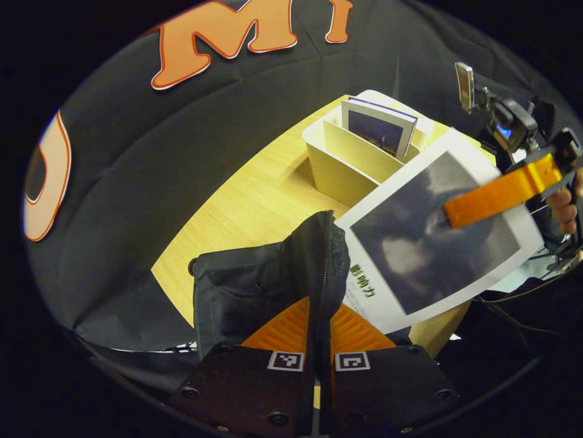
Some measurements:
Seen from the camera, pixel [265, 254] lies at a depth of 36.3 cm.
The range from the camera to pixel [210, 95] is 31.7 cm.
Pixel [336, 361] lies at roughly 6.0 cm from the camera.
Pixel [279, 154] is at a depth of 60.7 cm.
